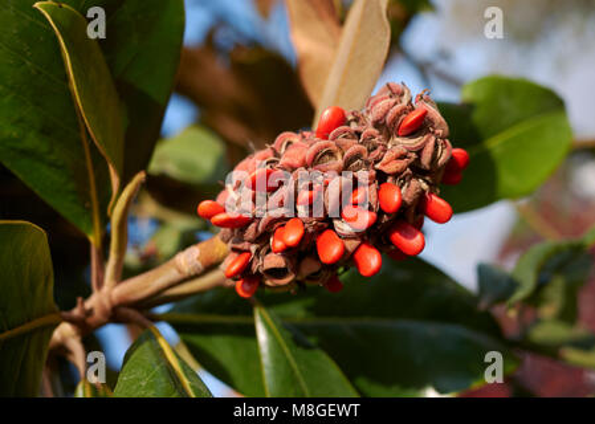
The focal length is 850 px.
Of the point at (23,153) and the red seed near (231,220), the camera is closer to the red seed near (231,220).
Of the green leaf near (357,331) and the brown seed pod, the camera is closer to the brown seed pod.
Of the point at (316,167) and the point at (110,126), the camera is closer to the point at (316,167).
Of the point at (98,184) and the dried pod husk near (325,157), the camera is closer to the dried pod husk near (325,157).
Between the dried pod husk near (325,157) and the red seed near (231,220), the distance is 4 centimeters.
Taking depth into account, the green leaf near (357,331) and the brown seed pod near (338,194) are 15 centimeters apart.
